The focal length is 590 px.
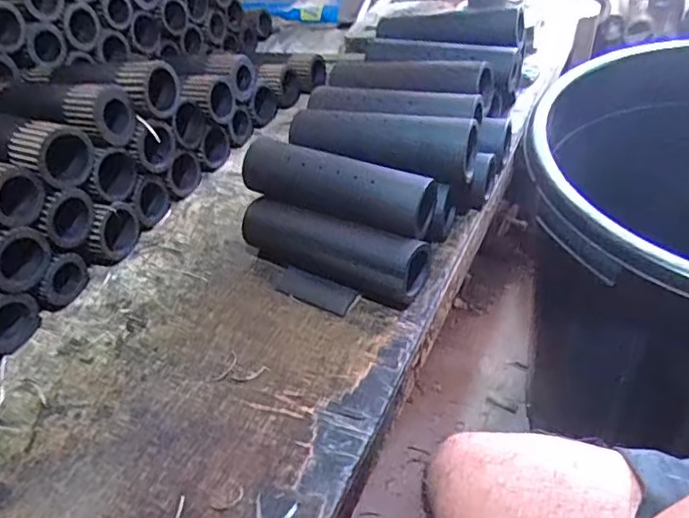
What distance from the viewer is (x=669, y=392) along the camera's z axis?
2.056ft

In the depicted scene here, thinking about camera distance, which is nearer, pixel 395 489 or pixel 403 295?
pixel 403 295

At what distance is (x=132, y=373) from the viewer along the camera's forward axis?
0.495 meters

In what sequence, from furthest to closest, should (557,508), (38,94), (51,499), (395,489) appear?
(395,489) > (38,94) > (51,499) > (557,508)

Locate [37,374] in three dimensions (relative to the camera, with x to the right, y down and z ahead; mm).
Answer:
(-264, 99, 506)

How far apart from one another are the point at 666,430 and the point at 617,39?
2.025ft

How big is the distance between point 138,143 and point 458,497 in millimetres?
448

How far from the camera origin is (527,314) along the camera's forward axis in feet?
3.768

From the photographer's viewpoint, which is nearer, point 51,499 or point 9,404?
point 51,499

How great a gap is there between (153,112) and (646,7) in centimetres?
75.6

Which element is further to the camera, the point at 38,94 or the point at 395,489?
the point at 395,489

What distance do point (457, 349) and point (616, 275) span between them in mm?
577

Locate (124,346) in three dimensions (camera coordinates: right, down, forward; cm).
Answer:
(-19.4, 7.7, 52.0)

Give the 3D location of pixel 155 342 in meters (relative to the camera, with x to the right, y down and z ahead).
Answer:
(-0.166, 0.074, 0.520)

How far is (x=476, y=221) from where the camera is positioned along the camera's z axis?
590 mm

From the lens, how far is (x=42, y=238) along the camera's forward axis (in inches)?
20.80

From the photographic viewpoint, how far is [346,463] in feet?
1.356

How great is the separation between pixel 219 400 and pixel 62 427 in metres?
0.126

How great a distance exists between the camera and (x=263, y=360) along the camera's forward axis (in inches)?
19.25

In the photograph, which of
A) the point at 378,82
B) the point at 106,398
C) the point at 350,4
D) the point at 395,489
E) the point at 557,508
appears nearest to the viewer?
the point at 557,508

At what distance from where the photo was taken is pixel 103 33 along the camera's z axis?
74.1 cm

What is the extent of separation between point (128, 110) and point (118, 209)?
9.9 centimetres

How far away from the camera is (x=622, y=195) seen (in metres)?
0.952
